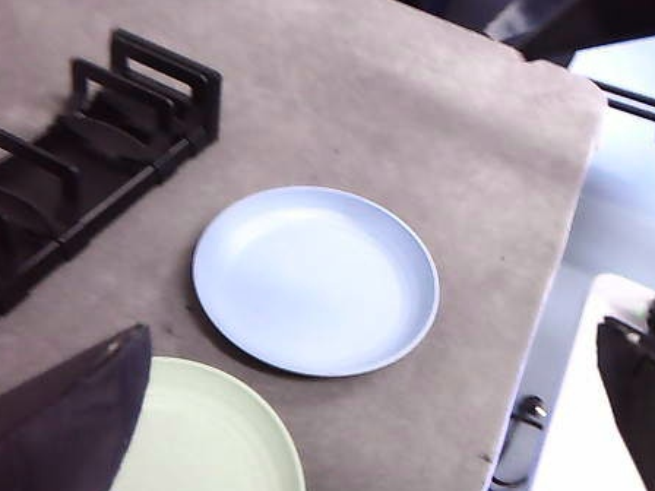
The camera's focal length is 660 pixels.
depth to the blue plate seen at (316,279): 56 centimeters
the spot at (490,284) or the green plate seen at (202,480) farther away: The spot at (490,284)
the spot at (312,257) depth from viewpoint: 58 centimeters
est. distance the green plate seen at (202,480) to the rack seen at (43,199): 27 centimeters
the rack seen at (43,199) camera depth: 55 centimeters
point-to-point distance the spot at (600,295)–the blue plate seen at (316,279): 26 centimeters
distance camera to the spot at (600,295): 60 centimeters
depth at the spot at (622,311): 59 centimeters
